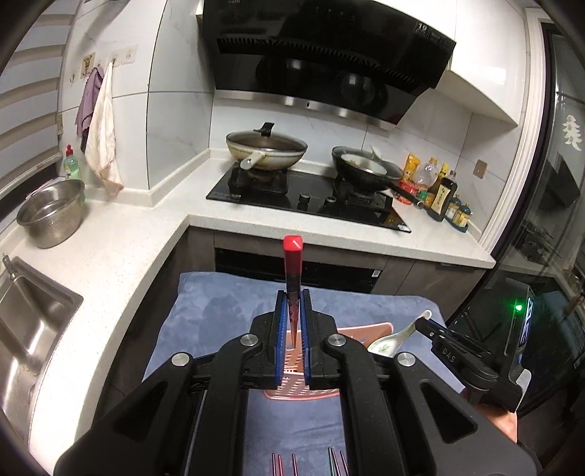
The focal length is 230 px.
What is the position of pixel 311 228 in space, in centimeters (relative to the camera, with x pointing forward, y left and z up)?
(67.9, -5.5, 2.9)

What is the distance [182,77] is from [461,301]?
1.618m

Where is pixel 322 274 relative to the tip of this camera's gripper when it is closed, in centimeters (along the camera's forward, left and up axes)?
(64.7, -10.1, -9.2)

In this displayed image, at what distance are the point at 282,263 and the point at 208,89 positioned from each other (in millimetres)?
852

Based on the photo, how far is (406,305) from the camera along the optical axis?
547 millimetres

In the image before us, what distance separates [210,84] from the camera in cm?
81.8

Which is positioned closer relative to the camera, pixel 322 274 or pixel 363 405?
pixel 363 405

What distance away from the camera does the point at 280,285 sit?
53.9 cm

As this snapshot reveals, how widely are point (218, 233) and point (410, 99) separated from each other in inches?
38.27

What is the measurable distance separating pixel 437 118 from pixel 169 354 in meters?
1.510

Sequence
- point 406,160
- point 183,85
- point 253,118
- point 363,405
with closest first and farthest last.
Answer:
point 363,405 → point 183,85 → point 253,118 → point 406,160

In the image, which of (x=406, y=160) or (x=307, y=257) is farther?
(x=406, y=160)

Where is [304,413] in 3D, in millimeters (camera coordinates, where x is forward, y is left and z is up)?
(298, -19, -300)

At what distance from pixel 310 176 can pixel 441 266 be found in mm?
733

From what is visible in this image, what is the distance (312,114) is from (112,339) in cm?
114.5

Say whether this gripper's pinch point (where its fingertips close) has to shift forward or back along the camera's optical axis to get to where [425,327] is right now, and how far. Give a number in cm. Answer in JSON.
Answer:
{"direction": "forward", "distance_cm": 10.0}

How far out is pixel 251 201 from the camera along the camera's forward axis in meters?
0.741

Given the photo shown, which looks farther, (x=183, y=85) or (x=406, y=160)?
(x=406, y=160)

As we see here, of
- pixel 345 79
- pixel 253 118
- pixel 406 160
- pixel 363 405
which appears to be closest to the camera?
pixel 363 405

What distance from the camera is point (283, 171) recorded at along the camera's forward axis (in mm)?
929

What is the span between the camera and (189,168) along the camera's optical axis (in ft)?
2.810

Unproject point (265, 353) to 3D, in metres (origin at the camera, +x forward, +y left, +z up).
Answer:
(0.072, 0.010, -0.041)

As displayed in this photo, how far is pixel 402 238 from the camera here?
0.746m

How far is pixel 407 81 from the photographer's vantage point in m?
0.670

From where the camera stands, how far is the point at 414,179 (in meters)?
1.118

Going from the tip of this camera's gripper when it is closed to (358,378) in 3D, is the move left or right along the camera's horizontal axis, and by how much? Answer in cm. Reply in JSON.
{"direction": "right", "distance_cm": 1.9}

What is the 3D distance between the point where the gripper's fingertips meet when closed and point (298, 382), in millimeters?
202
